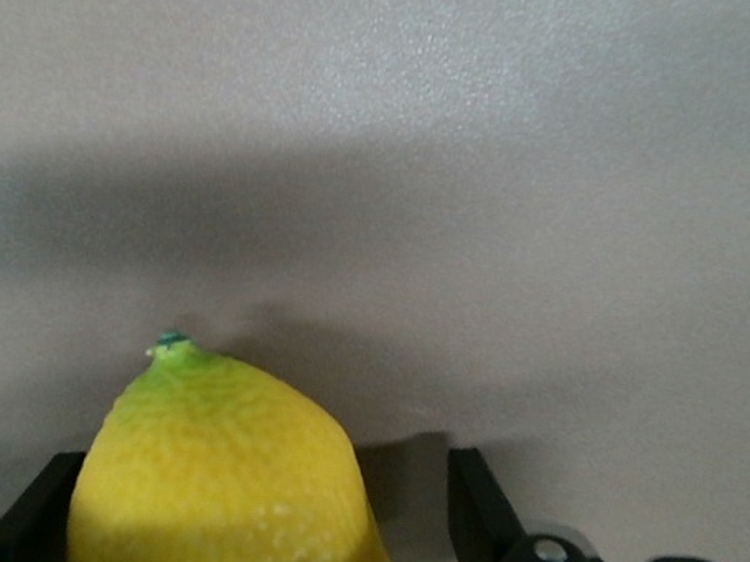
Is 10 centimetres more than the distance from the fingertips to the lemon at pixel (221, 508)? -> Yes
